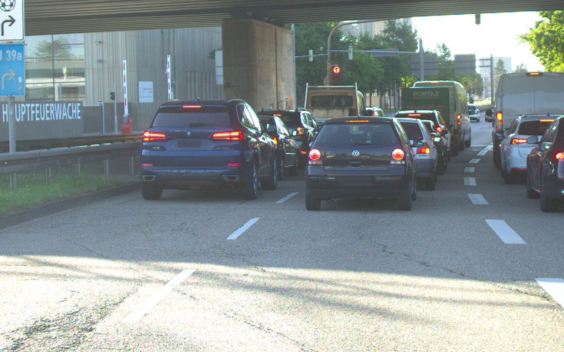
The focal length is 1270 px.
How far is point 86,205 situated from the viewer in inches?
798

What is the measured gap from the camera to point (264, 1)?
4267cm

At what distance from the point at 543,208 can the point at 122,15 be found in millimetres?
30378

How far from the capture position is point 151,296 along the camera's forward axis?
10.3 metres

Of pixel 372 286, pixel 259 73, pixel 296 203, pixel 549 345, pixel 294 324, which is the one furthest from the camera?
pixel 259 73

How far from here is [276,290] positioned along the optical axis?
10728 millimetres

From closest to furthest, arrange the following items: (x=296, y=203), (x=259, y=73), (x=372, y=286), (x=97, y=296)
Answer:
(x=97, y=296) < (x=372, y=286) < (x=296, y=203) < (x=259, y=73)

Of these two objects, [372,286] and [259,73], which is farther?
[259,73]

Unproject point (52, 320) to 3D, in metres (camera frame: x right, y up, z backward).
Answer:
(-1.67, -1.04, -9.25)

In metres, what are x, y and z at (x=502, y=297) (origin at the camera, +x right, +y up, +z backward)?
(1.83, -1.00, -10.56)

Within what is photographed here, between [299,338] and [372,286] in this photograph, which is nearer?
[299,338]

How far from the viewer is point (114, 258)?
509 inches

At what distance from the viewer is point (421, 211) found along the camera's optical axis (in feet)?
61.8

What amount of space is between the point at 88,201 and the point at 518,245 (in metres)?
8.75

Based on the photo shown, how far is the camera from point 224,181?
838 inches

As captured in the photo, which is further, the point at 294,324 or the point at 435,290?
the point at 435,290

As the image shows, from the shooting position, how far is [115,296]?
33.8 feet

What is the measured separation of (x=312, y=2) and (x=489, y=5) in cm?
685

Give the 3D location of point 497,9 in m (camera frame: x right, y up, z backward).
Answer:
(8.39, 6.44, -49.34)

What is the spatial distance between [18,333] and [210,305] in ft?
5.84

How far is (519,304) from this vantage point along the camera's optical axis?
397 inches

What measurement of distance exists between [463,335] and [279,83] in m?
39.1

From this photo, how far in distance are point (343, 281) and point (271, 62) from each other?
35171 millimetres
